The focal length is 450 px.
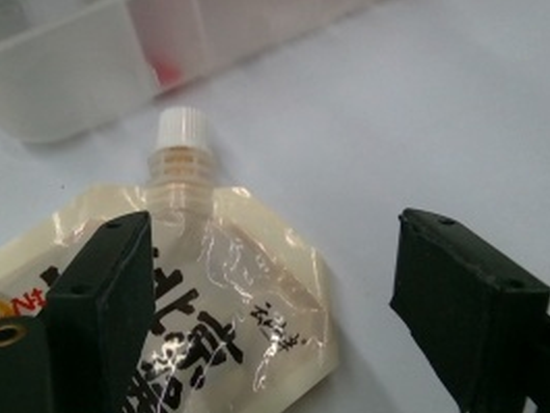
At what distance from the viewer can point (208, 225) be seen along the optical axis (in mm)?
137

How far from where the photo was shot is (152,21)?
0.484ft

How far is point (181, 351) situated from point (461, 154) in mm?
116

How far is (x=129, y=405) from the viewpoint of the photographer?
0.343 feet

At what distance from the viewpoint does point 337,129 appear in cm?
17.1

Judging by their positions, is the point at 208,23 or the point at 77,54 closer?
the point at 77,54

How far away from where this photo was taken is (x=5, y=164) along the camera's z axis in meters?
0.17

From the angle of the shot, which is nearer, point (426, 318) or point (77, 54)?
point (426, 318)

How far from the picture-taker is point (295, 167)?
0.16 meters

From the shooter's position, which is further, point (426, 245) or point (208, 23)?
point (208, 23)

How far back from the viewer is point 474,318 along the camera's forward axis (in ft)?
0.24

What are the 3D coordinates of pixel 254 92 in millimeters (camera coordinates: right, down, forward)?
(-9, -46, 184)

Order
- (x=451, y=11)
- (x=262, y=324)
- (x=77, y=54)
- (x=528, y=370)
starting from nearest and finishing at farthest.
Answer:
(x=528, y=370)
(x=262, y=324)
(x=77, y=54)
(x=451, y=11)

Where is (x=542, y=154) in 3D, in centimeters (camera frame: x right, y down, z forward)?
(9.1, -1.8, 16.2)

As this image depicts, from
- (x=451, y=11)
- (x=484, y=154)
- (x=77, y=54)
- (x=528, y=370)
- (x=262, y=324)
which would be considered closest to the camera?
(x=528, y=370)

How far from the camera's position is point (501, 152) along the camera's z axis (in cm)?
16.3

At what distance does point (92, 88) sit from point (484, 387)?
0.15 m

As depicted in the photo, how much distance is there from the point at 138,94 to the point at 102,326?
125 millimetres

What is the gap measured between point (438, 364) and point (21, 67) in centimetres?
13.9

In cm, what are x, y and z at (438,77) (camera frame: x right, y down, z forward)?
(6.5, -5.1, 18.6)

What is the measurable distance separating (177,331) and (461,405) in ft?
0.23

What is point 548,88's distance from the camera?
0.592 feet
